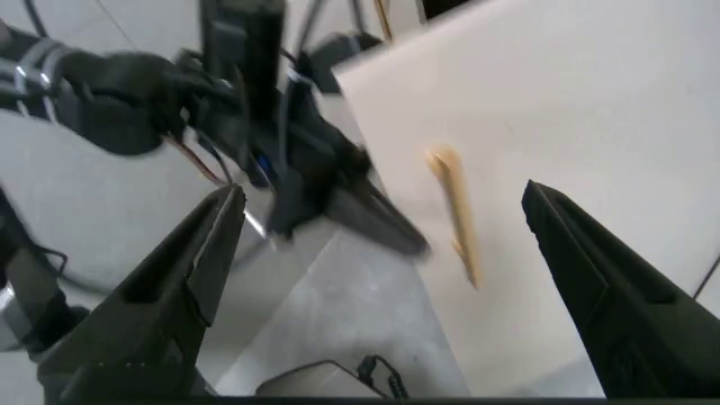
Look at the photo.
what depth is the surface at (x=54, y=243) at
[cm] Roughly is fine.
66 cm.
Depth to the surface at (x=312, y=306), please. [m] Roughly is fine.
1.06 m.
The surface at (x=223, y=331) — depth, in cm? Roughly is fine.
99 cm.
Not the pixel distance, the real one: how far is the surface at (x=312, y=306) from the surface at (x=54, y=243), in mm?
619 mm.
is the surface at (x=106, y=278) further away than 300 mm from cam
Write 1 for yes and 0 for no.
1
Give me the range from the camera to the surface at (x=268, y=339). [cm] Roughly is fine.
106 cm.
